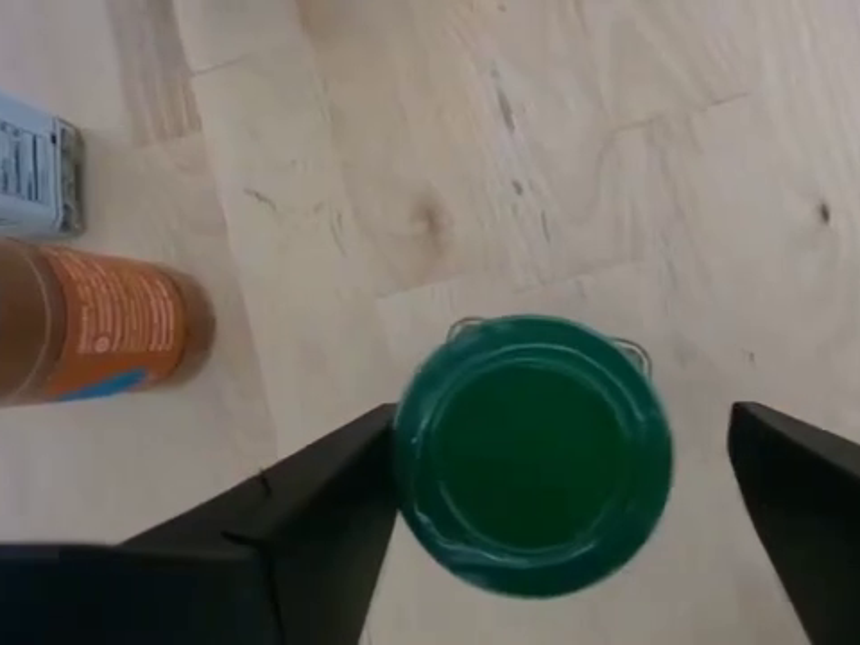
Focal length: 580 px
(1) A point further along the ray from the orange-label bottle seen at <70, 337> past the green-lidded jar seen at <534, 454> lies on which side of the green-lidded jar seen at <534, 454>, left or right?
A: left B: right
Solution: B
(2) Rejecting the object shown lower in the frame, which of the orange-label bottle seen at <70, 337> or the green-lidded jar seen at <534, 454> would be chosen?
A: the green-lidded jar B: the orange-label bottle
Solution: B
(3) In a camera coordinate system whose z axis points into the scene, would the green-lidded jar seen at <534, 454> sit at a higher z than the orange-label bottle seen at <70, 337>?
A: no B: yes
Solution: A
(4) If the green-lidded jar seen at <534, 454> were moved to the other side of the orange-label bottle seen at <70, 337>, which way would it travel in the picture, left or right?
A: left B: right
Solution: A
